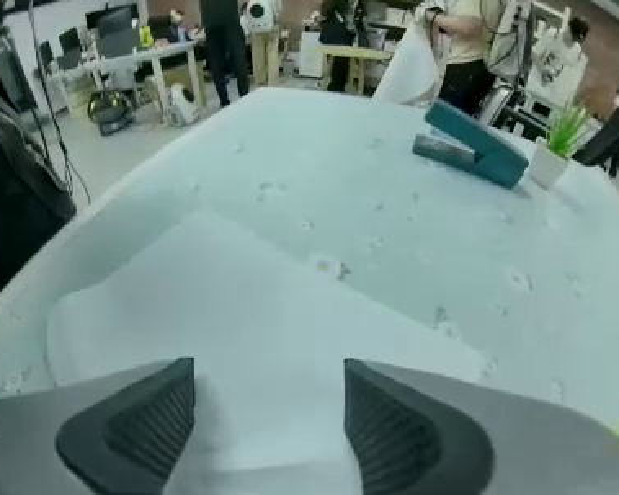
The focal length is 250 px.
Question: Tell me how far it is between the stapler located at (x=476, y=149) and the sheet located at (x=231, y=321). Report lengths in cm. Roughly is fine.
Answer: 30

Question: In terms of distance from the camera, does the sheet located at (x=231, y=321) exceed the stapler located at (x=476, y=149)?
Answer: No.

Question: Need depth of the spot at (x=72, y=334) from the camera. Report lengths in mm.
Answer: 104

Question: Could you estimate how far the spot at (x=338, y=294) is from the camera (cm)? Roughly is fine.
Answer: 15

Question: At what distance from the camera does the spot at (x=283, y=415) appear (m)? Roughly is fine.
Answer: 0.10

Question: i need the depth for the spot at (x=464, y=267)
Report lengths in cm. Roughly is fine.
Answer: 17

